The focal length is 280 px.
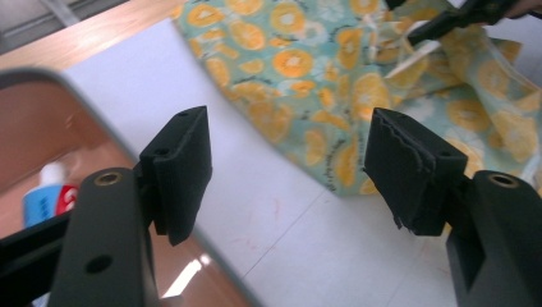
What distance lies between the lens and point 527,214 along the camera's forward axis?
0.062 meters

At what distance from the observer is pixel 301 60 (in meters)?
0.334

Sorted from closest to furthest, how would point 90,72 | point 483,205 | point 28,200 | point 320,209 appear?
point 483,205, point 28,200, point 320,209, point 90,72

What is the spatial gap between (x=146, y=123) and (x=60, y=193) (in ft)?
0.350

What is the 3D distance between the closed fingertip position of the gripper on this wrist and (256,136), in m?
0.174

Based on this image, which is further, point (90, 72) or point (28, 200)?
point (90, 72)

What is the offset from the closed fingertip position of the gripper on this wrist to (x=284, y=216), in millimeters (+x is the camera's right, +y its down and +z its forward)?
(7, 59, 132)

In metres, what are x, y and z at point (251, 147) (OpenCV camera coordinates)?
(-0.020, -0.006, 0.273)

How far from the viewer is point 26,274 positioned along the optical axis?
0.205 feet

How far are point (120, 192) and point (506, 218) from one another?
91 millimetres

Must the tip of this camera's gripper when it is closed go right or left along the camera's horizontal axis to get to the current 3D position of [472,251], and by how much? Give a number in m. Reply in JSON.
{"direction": "right", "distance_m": 0.046}

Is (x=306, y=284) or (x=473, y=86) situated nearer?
(x=306, y=284)

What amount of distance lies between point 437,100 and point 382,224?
173 mm

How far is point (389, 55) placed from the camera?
0.332 meters

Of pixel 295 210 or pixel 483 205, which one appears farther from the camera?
pixel 295 210

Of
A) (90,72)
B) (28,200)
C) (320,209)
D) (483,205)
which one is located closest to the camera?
(483,205)

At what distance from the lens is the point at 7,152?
0.227 metres

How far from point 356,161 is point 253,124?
0.108m

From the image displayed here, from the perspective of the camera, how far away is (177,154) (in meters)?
0.078

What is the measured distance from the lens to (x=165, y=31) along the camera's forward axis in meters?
0.354

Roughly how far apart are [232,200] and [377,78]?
201mm

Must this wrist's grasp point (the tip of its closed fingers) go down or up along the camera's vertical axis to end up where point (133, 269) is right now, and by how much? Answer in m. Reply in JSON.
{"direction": "down", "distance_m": 0.026}

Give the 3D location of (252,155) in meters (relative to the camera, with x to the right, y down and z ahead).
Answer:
(-0.018, 0.002, 0.269)

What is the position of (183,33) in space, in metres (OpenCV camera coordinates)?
(-0.105, -0.143, 0.330)

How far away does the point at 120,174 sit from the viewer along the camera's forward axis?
0.077 m

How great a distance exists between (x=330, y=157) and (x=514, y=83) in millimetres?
219

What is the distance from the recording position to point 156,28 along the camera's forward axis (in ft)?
1.167
